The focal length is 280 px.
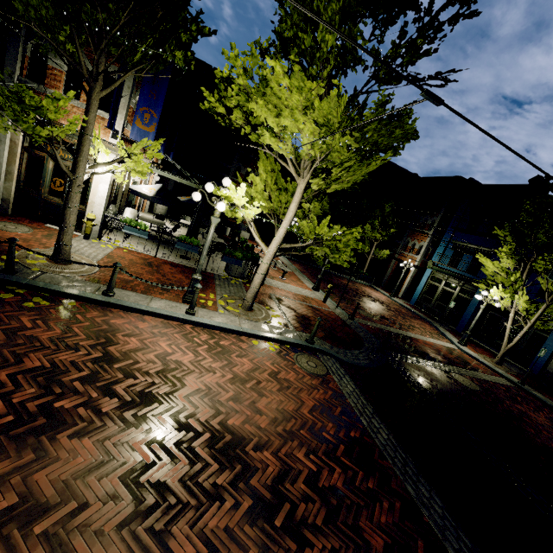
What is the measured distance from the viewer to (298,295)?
13.5 metres

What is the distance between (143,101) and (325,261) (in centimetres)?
1114

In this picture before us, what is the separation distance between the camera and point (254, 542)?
3131mm

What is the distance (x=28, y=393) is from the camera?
12.5 ft

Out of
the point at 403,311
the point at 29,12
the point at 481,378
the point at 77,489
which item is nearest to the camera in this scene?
the point at 77,489

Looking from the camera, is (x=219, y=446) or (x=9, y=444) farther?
(x=219, y=446)

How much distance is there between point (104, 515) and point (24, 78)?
1187cm

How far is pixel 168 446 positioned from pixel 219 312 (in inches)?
181

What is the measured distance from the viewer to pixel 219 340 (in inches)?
276

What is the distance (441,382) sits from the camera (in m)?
9.92

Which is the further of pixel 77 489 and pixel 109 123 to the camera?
pixel 109 123

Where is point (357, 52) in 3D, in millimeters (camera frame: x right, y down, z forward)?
(1548, -4295, 5297)

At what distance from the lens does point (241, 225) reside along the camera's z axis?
14.3 metres

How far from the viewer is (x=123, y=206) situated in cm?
1282

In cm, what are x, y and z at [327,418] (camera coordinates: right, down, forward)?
(103, 291, 566)

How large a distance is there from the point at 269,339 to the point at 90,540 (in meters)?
5.56

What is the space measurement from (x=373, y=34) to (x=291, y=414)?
27.8ft

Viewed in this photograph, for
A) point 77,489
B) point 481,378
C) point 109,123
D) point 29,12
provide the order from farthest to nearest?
point 481,378 → point 109,123 → point 29,12 → point 77,489

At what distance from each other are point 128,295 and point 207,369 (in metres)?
3.14

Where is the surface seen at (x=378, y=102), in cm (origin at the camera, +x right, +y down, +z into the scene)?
(218, -370, 588)

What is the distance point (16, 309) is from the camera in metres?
5.33

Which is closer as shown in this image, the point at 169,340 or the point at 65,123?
the point at 169,340

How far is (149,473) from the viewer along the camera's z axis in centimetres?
340
